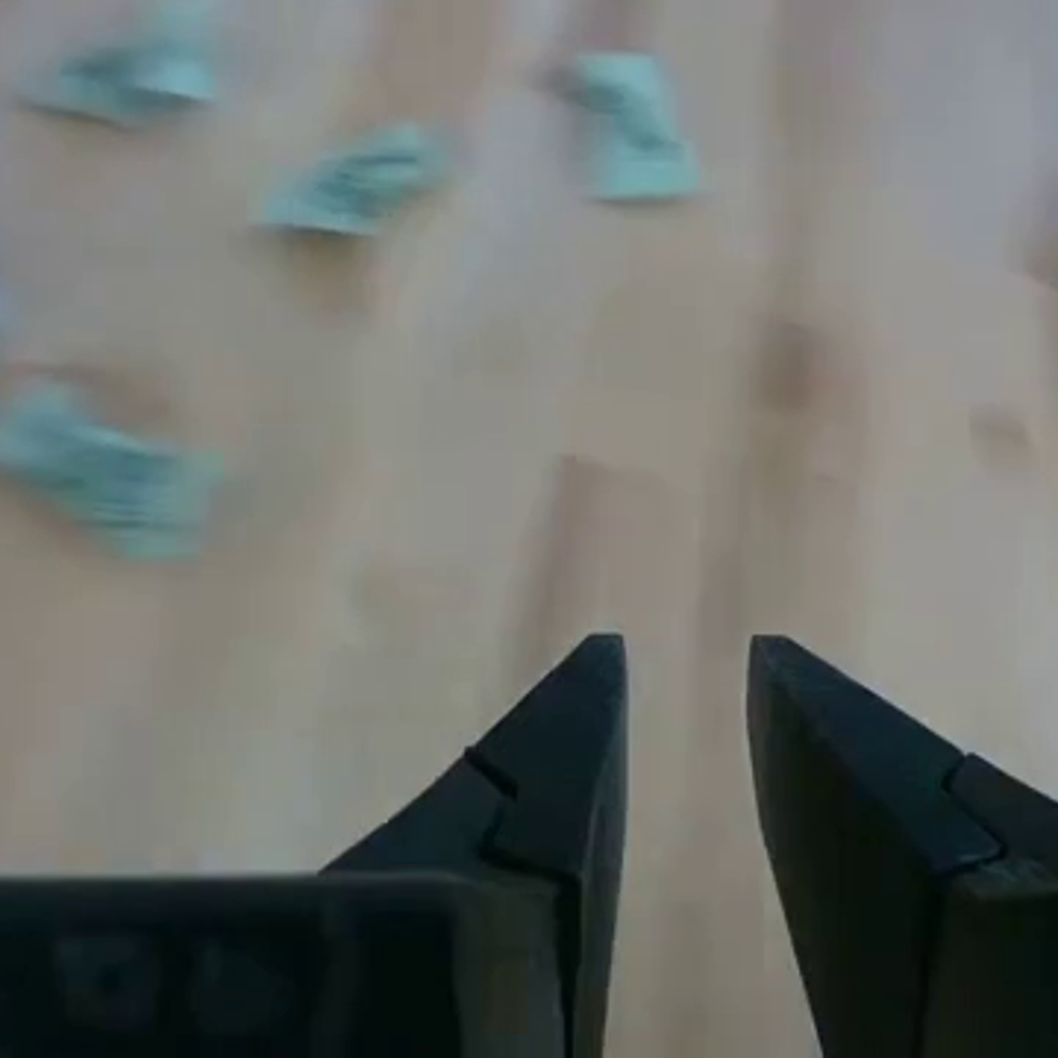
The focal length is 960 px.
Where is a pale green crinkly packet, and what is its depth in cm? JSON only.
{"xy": [345, 195], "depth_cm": 25.0}
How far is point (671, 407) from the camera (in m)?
0.255
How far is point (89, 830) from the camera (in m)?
0.178
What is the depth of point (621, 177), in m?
0.287
